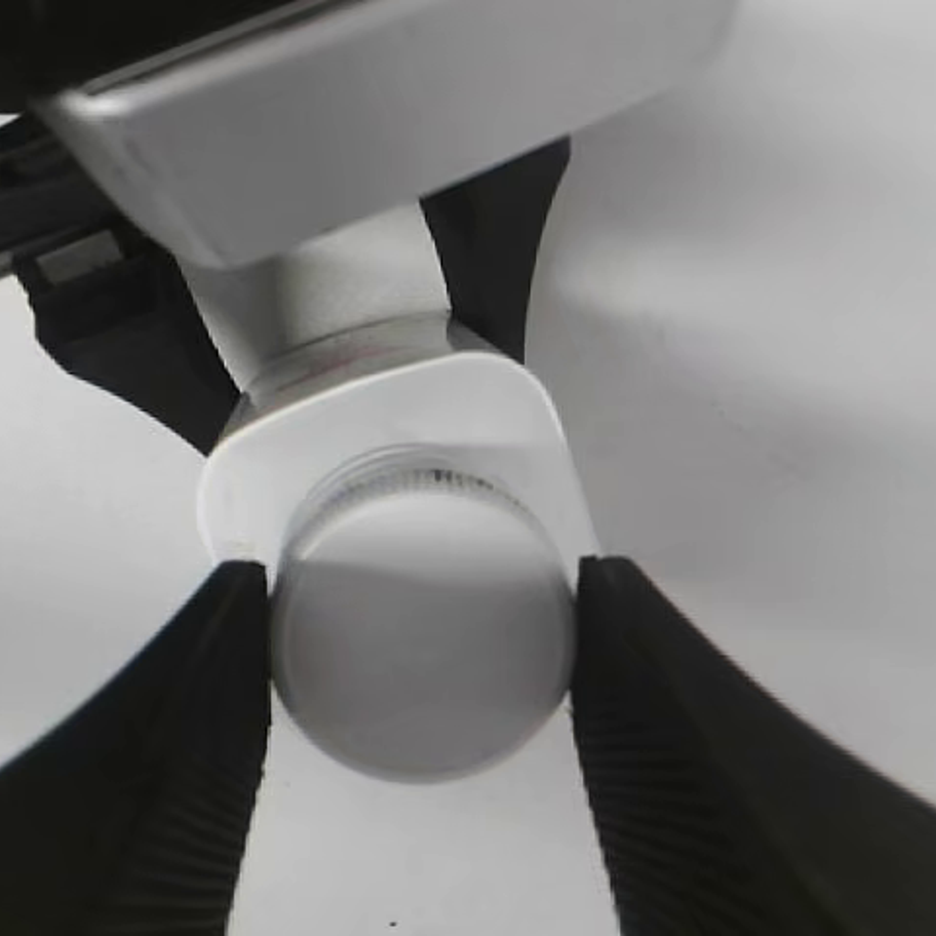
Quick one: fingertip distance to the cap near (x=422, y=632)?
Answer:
0.4 centimeters.
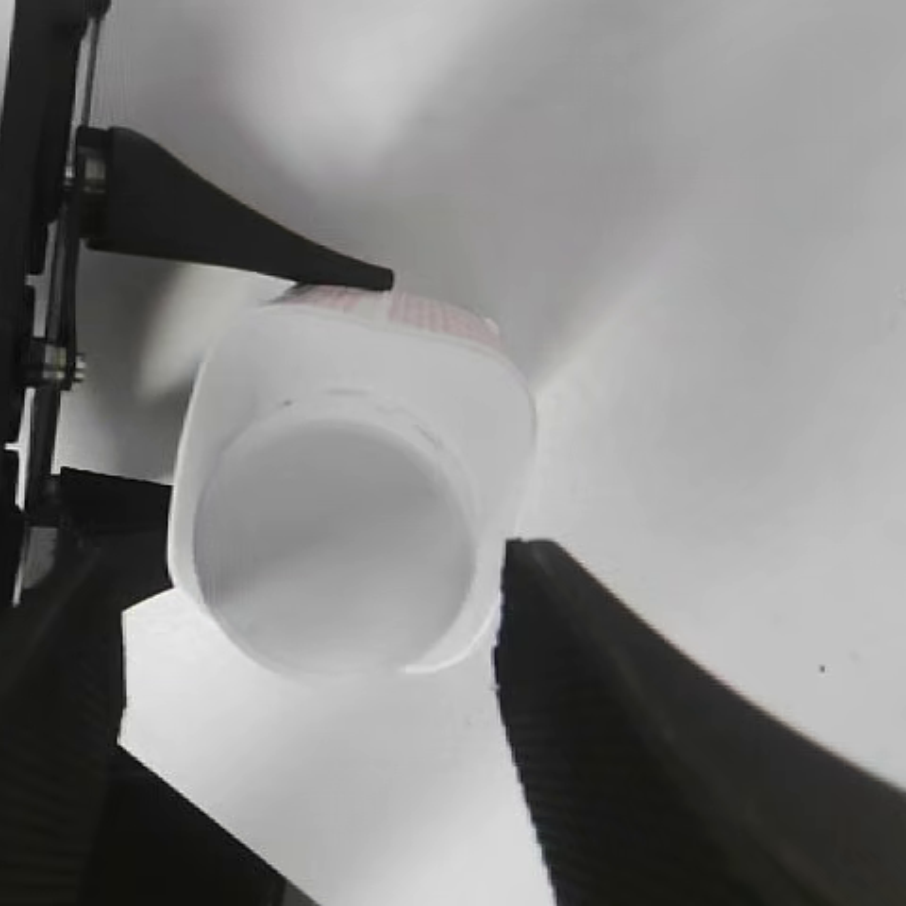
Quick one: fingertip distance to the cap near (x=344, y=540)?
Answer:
1.0 centimeters.
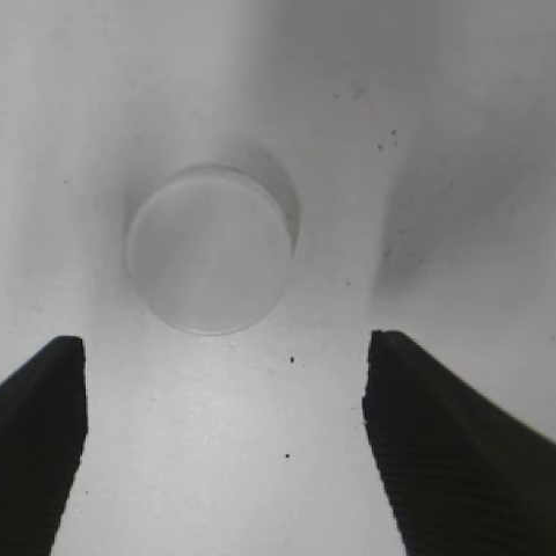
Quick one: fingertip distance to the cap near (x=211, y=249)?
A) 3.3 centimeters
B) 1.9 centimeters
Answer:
A)
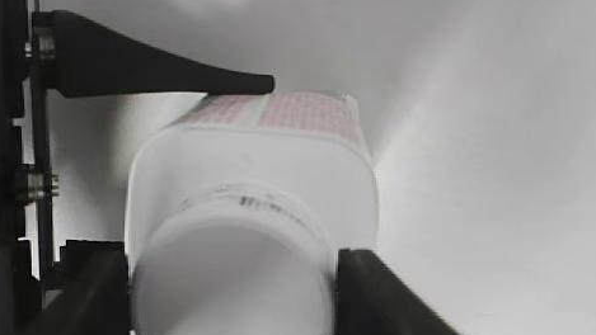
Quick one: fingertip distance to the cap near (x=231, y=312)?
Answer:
0.7 centimeters.
